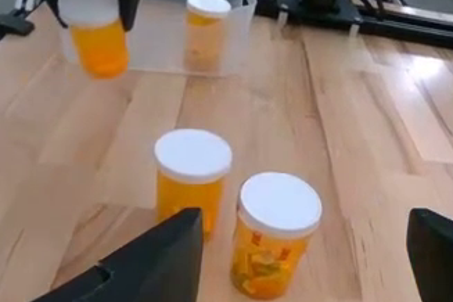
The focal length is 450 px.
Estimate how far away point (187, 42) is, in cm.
45.0
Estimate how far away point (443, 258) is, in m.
0.09
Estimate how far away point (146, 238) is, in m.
0.09
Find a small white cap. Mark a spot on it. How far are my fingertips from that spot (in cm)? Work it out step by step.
Where the fingertips would meet: pixel (313, 226), depth ≈ 10.9 cm
Small white cap: pixel (211, 6), depth ≈ 44.5 cm
Ahead = object depth - fingertip depth = 44.5 - 10.9 = 33.6 cm
Right of the fingertips ≈ -6.8 cm
Down from the fingertips ≈ -16.0 cm
Straight-line distance = √(ahead² + right² + down²) = √(33.6² + (-6.8)² + (-16.0)²) = 37.8 cm
